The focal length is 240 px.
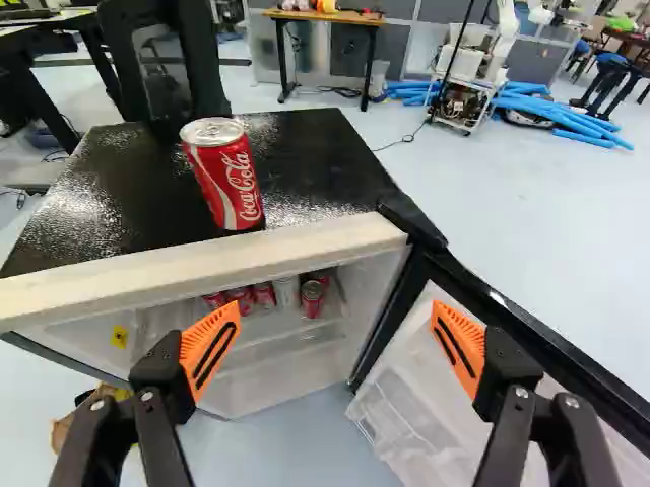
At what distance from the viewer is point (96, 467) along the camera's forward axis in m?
0.08

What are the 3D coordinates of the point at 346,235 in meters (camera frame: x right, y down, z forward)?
(0.013, -0.021, 0.284)

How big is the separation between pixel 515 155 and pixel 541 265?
1.32m

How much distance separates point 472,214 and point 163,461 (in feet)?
6.02

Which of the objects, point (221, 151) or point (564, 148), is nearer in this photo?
point (221, 151)

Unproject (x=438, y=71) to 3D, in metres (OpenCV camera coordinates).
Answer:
(0.914, -1.623, 2.141)

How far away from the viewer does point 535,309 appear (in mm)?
1174

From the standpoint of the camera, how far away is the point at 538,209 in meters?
1.68

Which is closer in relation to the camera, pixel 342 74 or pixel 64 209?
pixel 64 209

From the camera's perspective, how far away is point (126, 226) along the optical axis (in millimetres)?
276

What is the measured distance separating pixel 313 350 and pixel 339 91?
2962mm

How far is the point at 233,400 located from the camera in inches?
29.96

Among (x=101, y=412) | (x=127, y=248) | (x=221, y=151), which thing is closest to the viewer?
(x=101, y=412)

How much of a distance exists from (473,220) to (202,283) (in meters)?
1.69

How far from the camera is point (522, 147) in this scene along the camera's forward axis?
2272mm

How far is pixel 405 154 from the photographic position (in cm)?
206.3

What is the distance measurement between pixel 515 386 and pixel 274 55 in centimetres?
345.7

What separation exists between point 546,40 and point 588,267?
104.71 inches

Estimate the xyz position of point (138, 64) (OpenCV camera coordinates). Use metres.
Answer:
(-0.403, -0.388, 0.482)

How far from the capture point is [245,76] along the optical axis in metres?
3.06

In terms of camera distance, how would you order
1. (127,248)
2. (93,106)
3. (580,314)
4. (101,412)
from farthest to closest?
1. (93,106)
2. (580,314)
3. (127,248)
4. (101,412)

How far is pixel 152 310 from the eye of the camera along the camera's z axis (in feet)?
1.43

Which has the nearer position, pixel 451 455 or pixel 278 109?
pixel 451 455
